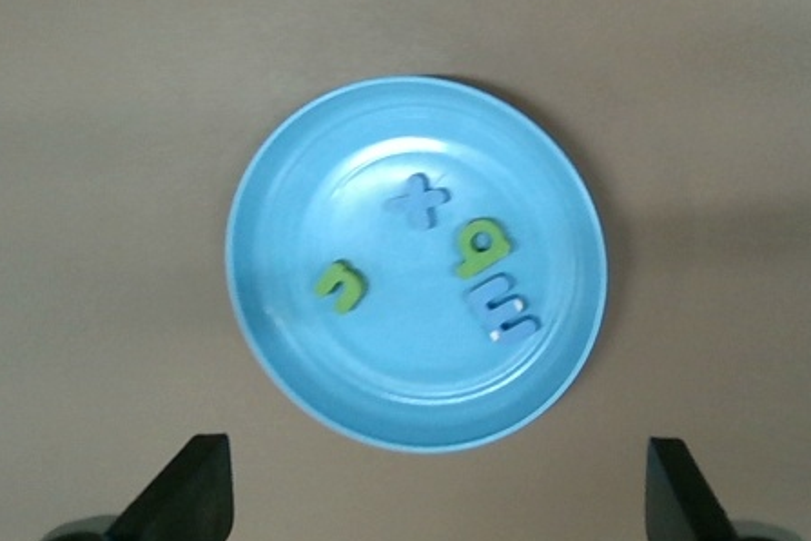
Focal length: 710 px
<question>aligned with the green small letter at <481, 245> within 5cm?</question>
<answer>yes</answer>
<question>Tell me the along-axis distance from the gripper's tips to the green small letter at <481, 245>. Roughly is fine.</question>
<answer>Approximately 0.21m.</answer>
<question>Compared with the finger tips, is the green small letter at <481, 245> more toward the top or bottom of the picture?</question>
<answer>Top.</answer>
